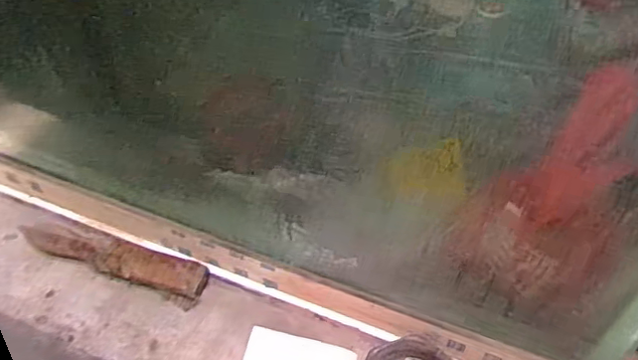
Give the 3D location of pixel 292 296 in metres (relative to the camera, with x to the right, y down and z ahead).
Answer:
(-0.031, 0.135, 0.670)

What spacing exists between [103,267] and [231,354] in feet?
0.642

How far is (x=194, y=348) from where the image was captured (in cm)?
63.9

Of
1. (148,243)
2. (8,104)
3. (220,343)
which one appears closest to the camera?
(220,343)

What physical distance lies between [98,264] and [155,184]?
0.133 m

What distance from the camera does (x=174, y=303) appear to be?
2.232 ft

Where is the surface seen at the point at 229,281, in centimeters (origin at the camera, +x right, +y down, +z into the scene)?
(-10.7, 12.1, 68.6)

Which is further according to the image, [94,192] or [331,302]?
[94,192]

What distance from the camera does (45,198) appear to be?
0.770 metres

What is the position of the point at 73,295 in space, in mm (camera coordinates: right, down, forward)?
(-294, 139, 691)

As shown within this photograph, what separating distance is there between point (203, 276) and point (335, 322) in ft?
0.539

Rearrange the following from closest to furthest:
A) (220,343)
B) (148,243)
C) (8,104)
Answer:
(220,343)
(148,243)
(8,104)

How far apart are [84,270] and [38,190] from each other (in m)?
0.142

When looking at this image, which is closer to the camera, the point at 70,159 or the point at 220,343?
the point at 220,343

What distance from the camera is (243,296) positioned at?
2.219 ft

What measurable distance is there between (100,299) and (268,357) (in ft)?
0.729

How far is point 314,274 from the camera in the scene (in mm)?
627

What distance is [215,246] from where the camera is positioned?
2.198 feet

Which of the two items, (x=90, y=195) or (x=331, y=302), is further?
(x=90, y=195)

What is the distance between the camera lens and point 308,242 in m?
0.590

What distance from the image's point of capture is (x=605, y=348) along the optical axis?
52.7 centimetres

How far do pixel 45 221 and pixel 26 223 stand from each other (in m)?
0.037

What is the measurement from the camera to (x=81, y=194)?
0.736 meters
